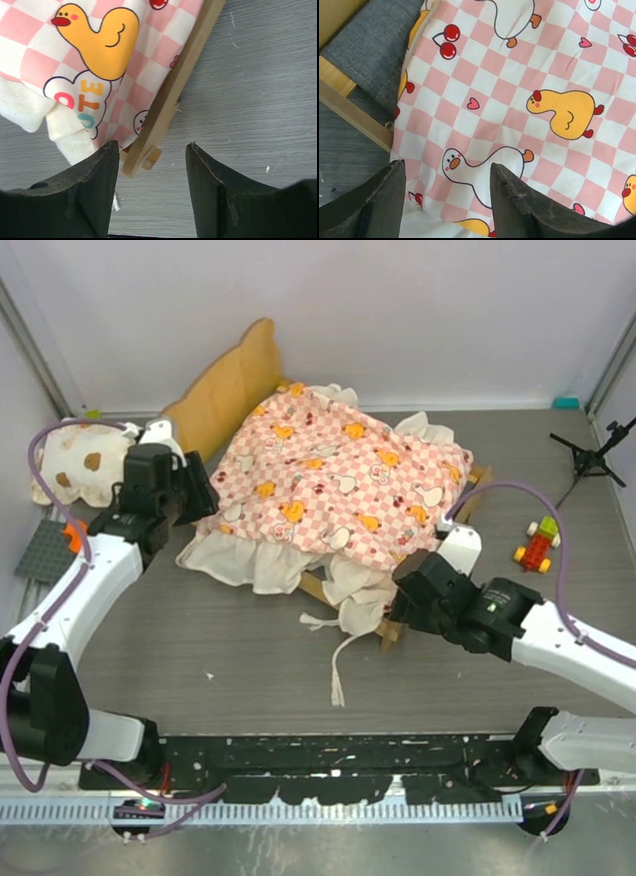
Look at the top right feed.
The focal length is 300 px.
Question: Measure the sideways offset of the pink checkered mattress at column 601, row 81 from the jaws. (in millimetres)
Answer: 108 right

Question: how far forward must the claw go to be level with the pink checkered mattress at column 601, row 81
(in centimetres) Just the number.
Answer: 7.9

